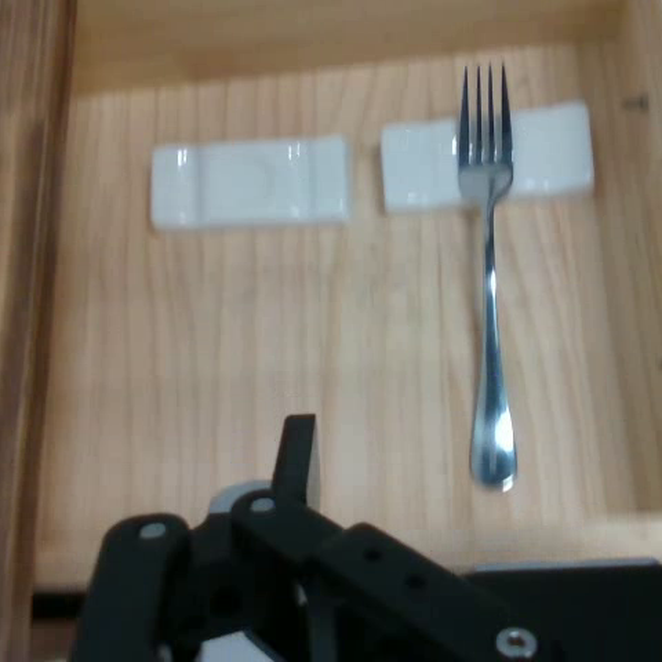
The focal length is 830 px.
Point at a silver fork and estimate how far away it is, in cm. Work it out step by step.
Pixel: (484, 162)
Endpoints: (485, 142), (489, 486)
Size in the image = sqrt((489 - 485)^2 + (486 - 142)^2) = 344 px
Physical size: about 16.4 cm
Depth = focal length * physical size / size in the image = 830 * 16.4 / 344 = 39.6 cm
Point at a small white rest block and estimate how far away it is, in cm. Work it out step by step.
Pixel: (255, 182)
Endpoints: (152, 189), (349, 178)
Size in the image = sqrt((349 - 152)^2 + (189 - 178)^2) = 197 px
Physical size: about 10.1 cm
Depth = focal length * physical size / size in the image = 830 * 10.1 / 197 = 42.6 cm
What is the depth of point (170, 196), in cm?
42.5
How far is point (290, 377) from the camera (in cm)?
40.6
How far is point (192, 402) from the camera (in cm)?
40.9
